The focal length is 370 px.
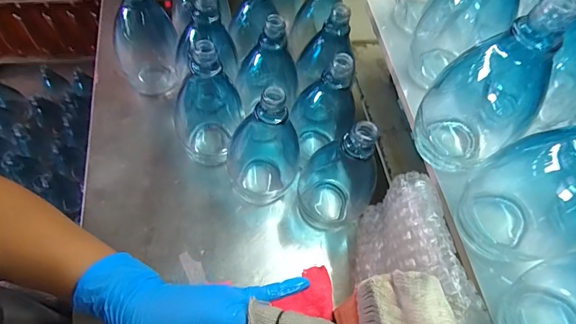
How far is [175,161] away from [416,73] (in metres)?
0.280

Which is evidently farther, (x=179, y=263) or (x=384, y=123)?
(x=384, y=123)

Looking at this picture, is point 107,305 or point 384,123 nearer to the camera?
point 107,305

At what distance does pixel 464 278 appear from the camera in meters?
0.248

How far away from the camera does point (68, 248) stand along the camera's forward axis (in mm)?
297

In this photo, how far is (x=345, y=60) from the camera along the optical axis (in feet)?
1.137

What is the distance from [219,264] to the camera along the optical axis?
1.221 ft

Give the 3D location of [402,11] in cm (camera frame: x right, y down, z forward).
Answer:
(12.5, -16.5, 41.2)

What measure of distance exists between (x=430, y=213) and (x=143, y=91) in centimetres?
38.1

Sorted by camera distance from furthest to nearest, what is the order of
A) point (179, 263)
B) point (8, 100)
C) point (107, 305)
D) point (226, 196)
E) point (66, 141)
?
1. point (8, 100)
2. point (66, 141)
3. point (226, 196)
4. point (179, 263)
5. point (107, 305)

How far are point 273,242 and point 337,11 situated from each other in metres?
0.251

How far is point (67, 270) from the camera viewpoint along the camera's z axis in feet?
0.964

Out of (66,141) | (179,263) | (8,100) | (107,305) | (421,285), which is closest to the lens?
(421,285)

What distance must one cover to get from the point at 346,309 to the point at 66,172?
886 mm

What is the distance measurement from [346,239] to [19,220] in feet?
1.013

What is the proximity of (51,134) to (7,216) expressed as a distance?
0.904 m

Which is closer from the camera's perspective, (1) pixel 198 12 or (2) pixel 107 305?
(2) pixel 107 305

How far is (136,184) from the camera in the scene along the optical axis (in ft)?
1.342

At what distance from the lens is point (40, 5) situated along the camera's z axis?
3.555 ft

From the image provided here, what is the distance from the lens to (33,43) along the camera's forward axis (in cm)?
120.2

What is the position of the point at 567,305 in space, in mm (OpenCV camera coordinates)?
(190, 97, 251)

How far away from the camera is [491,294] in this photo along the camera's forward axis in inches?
10.49

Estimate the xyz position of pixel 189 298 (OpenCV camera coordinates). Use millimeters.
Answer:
(-71, 100, 265)
